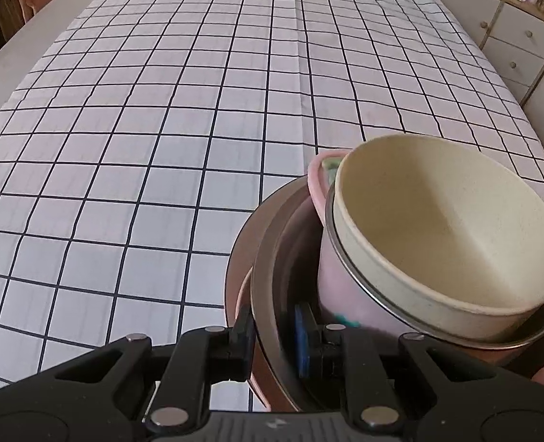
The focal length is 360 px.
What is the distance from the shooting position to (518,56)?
931 millimetres

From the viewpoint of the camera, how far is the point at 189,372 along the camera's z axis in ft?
0.244

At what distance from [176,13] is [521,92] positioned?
1256 mm

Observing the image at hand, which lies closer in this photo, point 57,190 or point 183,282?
point 183,282

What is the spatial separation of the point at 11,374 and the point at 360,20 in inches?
24.60

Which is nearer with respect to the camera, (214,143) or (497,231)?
(497,231)

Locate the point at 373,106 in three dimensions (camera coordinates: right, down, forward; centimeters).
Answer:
(11.2, -12.7, 37.2)

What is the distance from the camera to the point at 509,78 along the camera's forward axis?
1.016 m

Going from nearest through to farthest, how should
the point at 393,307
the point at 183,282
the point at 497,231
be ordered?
the point at 393,307 → the point at 497,231 → the point at 183,282

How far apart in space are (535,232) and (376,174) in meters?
0.085

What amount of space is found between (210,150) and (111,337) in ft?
0.586

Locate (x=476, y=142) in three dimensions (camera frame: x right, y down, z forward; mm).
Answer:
(238, -92, 363)

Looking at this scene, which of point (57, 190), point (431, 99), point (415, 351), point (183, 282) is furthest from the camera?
point (431, 99)

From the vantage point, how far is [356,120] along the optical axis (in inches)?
13.93

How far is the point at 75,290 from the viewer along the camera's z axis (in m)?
0.228

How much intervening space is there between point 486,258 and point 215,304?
6.73 inches

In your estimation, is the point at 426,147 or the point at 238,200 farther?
the point at 238,200

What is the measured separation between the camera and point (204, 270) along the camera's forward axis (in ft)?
0.818

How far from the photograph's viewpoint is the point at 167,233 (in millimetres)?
262

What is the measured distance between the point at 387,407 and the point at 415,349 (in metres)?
0.028

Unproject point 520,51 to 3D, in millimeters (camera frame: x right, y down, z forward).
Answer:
(852, -587, 910)

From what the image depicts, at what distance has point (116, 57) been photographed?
0.388m

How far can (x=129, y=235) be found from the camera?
10.13 inches
